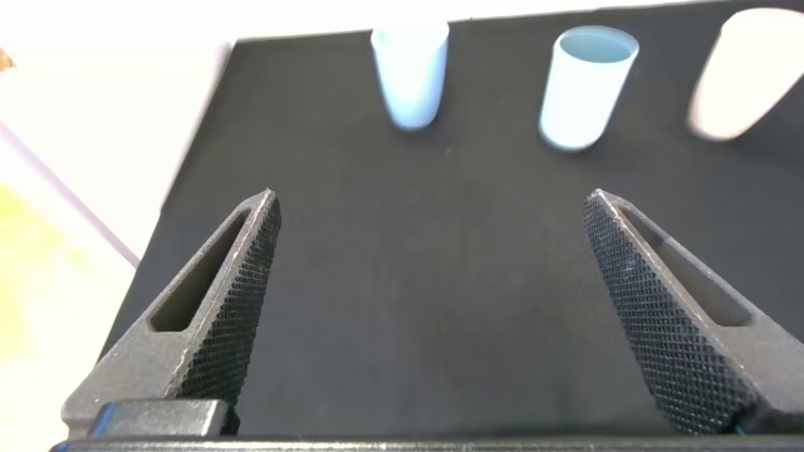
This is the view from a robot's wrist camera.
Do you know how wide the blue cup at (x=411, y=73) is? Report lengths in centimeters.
about 6.9 centimeters
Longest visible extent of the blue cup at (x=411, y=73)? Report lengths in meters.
about 0.114 meters
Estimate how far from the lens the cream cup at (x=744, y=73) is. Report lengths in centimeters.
about 36.1 centimeters
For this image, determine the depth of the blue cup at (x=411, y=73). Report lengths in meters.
about 0.412 meters
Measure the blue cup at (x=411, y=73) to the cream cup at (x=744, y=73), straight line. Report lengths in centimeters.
about 30.2 centimeters
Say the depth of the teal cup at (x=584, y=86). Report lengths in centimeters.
about 37.3 centimeters
